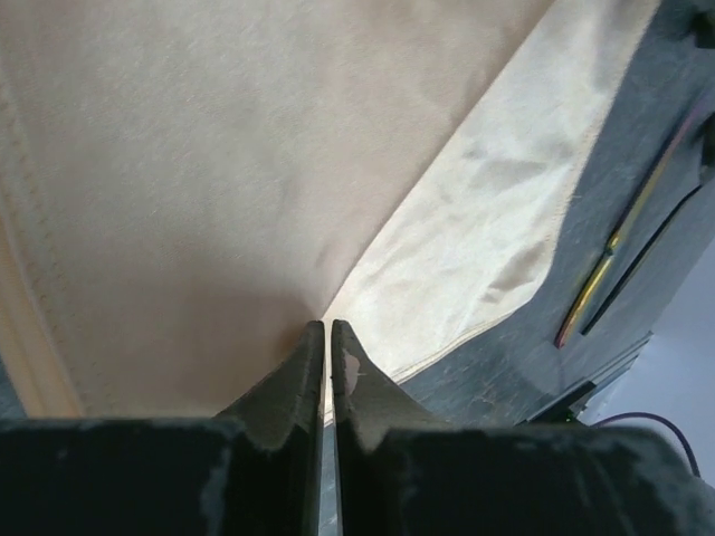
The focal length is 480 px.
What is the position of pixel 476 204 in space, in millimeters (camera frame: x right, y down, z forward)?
(49, -26, 203)

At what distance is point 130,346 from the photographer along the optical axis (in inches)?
4.96

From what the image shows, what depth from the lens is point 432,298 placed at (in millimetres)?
217

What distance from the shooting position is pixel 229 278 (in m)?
0.14

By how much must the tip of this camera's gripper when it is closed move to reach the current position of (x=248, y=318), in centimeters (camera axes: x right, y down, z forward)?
(-2.5, -0.3, 0.2)

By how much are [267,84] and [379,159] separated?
0.05m

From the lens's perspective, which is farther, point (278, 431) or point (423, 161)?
point (423, 161)

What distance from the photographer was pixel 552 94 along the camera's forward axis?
19.8 centimetres

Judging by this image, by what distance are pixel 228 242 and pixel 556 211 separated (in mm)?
187

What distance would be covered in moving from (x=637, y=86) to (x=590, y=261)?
14.1 centimetres

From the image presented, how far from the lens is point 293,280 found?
0.508 ft

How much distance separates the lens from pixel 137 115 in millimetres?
97

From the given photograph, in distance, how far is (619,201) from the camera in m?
0.33

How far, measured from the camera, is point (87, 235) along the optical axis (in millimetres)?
103

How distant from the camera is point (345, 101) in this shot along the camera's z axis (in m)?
0.13

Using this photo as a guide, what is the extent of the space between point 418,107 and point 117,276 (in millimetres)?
100

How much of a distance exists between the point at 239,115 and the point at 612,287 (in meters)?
0.41

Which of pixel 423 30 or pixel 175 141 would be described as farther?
pixel 423 30

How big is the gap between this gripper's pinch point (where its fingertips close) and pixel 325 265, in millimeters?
23

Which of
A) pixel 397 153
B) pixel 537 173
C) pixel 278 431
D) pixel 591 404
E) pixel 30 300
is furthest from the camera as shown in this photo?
pixel 591 404

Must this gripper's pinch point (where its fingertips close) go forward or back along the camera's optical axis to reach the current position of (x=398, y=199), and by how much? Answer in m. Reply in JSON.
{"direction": "forward", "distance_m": 0.019}

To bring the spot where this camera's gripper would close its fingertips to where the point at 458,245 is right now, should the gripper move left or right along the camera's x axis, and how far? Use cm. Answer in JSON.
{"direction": "right", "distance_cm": 5.3}

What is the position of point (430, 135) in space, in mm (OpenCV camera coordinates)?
(24, -44, 162)

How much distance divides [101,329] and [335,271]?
7.6 centimetres

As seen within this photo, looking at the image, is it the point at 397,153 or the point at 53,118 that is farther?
the point at 397,153

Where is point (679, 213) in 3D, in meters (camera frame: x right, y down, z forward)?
(0.297, -0.050, 0.457)

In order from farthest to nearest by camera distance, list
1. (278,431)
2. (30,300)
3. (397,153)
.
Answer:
(397,153) > (30,300) > (278,431)
